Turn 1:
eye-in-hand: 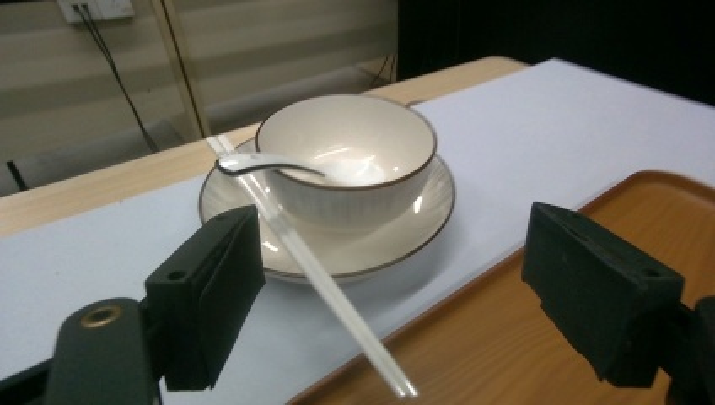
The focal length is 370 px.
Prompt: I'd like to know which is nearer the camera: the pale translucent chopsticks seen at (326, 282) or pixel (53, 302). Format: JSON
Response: {"answer": "pale translucent chopsticks seen at (326, 282)"}

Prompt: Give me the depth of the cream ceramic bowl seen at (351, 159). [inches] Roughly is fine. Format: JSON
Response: {"answer_in": 11}

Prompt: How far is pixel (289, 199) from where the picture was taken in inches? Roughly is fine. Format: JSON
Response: {"answer_in": 8}

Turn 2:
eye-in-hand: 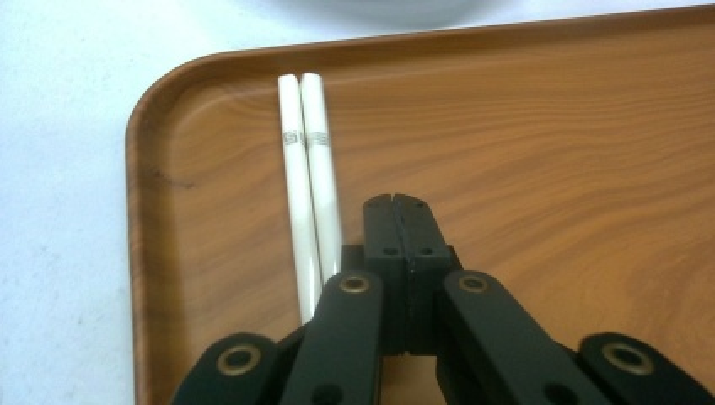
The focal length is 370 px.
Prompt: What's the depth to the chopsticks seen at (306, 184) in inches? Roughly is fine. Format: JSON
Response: {"answer_in": 5}

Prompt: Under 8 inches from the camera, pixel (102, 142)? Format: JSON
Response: {"answer": true}

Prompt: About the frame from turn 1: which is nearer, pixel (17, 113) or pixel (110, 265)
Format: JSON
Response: {"answer": "pixel (110, 265)"}

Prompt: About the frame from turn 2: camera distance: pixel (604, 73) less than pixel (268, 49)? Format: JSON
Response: {"answer": false}

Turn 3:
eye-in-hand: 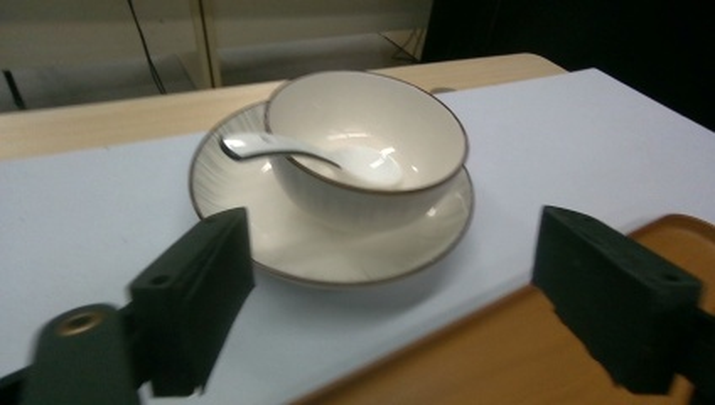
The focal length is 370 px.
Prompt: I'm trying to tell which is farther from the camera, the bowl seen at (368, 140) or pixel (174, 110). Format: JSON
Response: {"answer": "pixel (174, 110)"}

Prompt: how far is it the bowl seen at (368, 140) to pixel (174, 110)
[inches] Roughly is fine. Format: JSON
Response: {"answer_in": 8}

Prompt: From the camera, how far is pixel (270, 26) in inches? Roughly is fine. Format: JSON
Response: {"answer_in": 55}

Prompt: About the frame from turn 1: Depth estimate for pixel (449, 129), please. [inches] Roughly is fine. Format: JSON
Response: {"answer_in": 15}

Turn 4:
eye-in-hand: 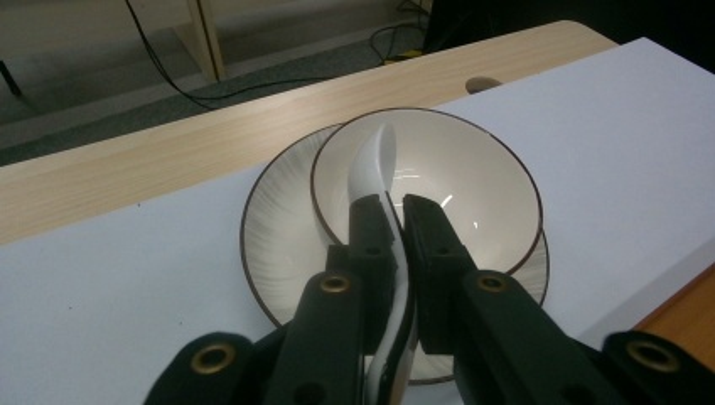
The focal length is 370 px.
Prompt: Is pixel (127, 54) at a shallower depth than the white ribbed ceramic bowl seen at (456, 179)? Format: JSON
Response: {"answer": false}

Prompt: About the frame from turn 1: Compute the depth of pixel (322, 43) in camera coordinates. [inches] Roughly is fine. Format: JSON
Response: {"answer_in": 63}

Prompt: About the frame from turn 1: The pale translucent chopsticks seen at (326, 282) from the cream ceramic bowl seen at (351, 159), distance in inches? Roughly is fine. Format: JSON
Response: {"answer_in": 5}

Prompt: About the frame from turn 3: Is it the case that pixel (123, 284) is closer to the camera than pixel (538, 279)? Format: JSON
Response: {"answer": false}

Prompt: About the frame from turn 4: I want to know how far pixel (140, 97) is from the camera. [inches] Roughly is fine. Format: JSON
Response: {"answer_in": 54}

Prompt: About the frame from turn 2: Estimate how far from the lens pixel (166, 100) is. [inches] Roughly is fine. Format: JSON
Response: {"answer_in": 5}

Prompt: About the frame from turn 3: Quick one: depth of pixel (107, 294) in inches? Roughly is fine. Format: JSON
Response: {"answer_in": 7}

